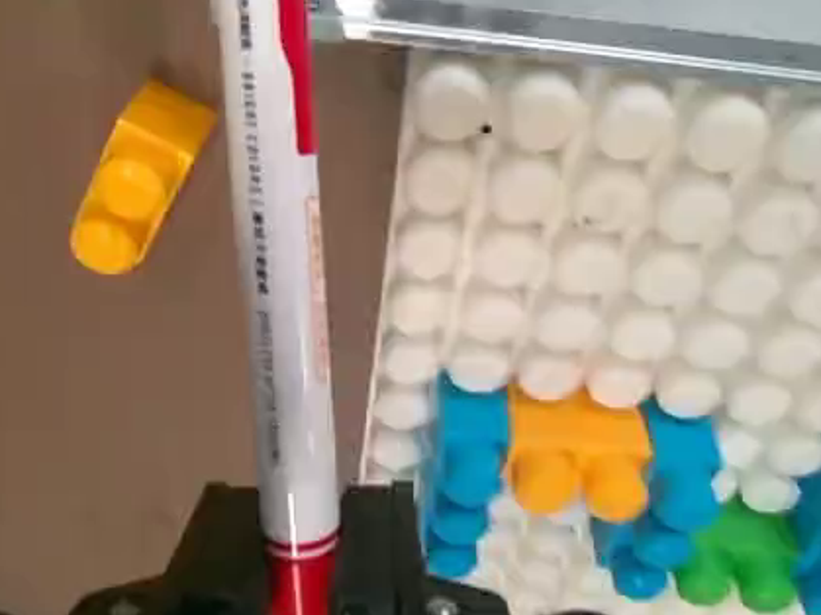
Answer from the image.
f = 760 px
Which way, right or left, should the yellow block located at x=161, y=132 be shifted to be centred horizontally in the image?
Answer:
right
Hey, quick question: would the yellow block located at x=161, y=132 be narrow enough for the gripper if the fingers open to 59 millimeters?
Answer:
yes
